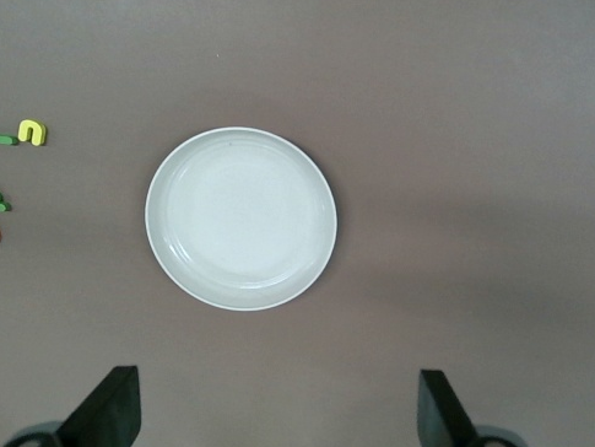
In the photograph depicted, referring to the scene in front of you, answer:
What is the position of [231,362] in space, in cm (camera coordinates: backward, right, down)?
(-57.6, -7.9, 16.6)

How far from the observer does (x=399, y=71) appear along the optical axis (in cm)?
46.5

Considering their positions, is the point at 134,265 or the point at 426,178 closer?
the point at 426,178

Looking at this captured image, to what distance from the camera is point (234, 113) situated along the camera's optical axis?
486 millimetres

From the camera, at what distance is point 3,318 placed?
0.574 meters

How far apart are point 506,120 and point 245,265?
316 mm

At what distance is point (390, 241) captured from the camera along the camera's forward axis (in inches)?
20.43

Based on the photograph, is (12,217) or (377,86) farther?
(12,217)

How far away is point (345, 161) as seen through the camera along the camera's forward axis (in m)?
0.495

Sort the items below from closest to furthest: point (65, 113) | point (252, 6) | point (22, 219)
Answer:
point (252, 6) < point (65, 113) < point (22, 219)

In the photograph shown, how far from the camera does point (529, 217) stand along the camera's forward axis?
503 mm

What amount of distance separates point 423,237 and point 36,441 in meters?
0.451

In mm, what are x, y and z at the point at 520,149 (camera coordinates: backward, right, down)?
(-482, 233, -77)

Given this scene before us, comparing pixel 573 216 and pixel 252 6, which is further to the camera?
pixel 573 216

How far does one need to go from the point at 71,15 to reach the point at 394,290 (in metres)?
0.441

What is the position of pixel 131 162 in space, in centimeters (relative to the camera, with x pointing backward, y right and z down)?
(-50.8, -17.5, -6.5)

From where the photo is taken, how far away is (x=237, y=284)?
537 mm

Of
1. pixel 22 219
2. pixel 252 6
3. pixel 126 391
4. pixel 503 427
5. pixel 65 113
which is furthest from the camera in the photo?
pixel 503 427

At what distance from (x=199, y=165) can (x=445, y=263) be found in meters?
0.288

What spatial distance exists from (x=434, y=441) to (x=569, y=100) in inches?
17.75

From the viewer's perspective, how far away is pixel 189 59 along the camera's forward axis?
0.472m

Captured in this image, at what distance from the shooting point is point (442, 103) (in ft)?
1.550

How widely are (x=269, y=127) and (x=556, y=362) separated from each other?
433 mm
